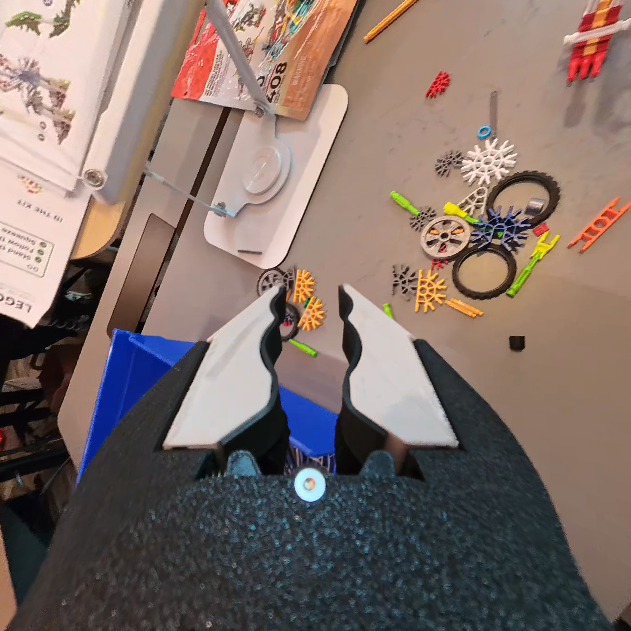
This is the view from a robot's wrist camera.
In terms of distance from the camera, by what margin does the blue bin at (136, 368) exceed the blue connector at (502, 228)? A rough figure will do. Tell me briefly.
by 13 cm
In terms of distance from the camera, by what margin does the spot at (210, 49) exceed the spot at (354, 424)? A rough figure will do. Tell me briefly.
by 35 cm
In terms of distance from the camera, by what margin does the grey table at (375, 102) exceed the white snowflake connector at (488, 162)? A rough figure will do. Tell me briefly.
by 6 cm
